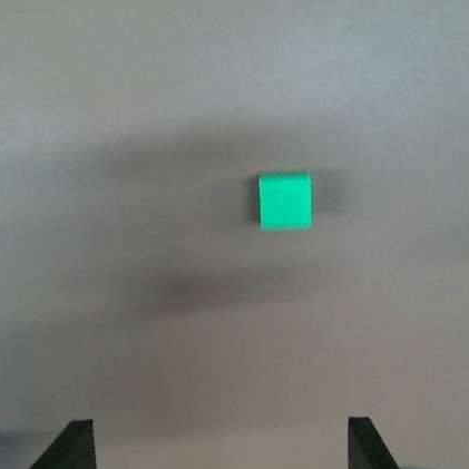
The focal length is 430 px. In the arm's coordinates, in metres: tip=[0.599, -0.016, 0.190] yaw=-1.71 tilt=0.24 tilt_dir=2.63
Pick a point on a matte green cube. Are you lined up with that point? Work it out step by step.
Matte green cube: pixel (285, 192)
Spot straight below the gripper: (254, 261)
Error right in the image ≈ 0.025 m
Error up in the image ≈ 0.062 m
Image right, in the arm's axes = (cos(yaw), sin(yaw)) = (cos(-1.71), sin(-1.71)) = (-0.139, -0.990)
Image up, in the arm's axes = (-sin(yaw), cos(yaw)) = (0.990, -0.139)
Move = error right · image right + error up · image up = 0.025 · (-0.139, -0.990) + 0.062 · (0.990, -0.139) = (0.058, -0.033) m
Target = tip + move = (0.599, -0.016) + (0.058, -0.033) = (0.657, -0.049) m
Distance to move = √(0.058² + (-0.033)²) = 0.067 m
Lined up (within 0.02 m)? 0.067 ≥ 0.02, so no
